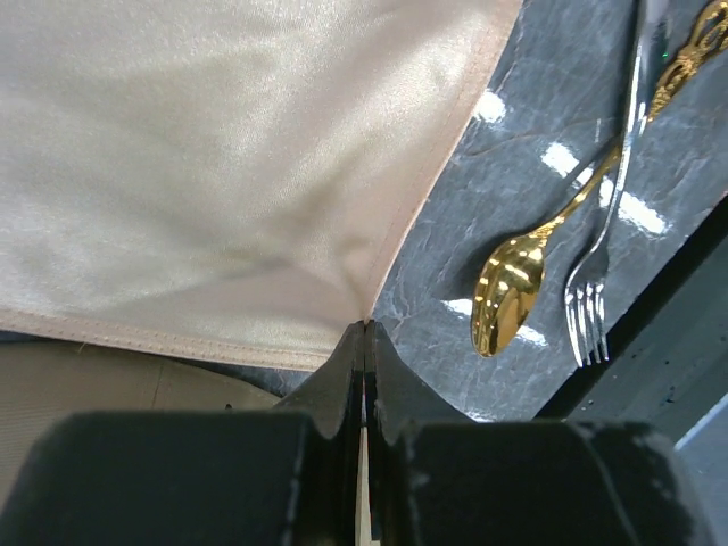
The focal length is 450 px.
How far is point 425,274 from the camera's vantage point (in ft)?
0.606

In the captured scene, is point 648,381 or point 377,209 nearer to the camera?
point 377,209

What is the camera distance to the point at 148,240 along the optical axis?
5.80 inches

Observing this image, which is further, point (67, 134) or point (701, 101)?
point (701, 101)

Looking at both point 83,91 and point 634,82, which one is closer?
point 83,91

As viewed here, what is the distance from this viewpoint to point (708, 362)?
10.77 inches

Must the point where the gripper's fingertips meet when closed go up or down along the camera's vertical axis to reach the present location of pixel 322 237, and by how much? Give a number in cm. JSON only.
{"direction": "up", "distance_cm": 3.2}

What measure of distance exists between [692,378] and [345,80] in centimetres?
28.2

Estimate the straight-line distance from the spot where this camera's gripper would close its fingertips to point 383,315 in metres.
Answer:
0.040

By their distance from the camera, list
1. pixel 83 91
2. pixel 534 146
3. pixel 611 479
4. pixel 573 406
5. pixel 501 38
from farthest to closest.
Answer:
pixel 573 406 > pixel 534 146 > pixel 501 38 > pixel 83 91 > pixel 611 479

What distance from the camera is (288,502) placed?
1.20 inches

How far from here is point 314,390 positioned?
0.088 metres

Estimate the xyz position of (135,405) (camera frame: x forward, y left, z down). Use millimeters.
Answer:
(144, 76, 42)

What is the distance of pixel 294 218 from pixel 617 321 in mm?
180

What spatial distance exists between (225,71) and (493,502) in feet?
0.441

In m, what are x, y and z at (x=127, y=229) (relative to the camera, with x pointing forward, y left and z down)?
(0.144, 0.079, -0.015)

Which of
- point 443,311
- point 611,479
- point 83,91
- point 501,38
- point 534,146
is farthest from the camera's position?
point 443,311

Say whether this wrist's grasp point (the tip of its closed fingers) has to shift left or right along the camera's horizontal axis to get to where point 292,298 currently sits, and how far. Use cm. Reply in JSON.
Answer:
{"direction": "left", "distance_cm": 2.8}

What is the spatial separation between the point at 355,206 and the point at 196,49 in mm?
69

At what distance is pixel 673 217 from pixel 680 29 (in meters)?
0.084

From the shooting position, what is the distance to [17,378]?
0.139 m

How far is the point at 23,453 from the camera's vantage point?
0.123 meters

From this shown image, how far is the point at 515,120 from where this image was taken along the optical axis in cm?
16.2

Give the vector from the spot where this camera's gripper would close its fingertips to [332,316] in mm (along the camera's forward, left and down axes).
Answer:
(29, 13, -2)

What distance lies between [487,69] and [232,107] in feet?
0.279

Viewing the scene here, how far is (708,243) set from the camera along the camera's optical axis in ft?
0.740

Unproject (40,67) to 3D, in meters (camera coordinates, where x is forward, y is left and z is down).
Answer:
(0.118, 0.088, -0.056)
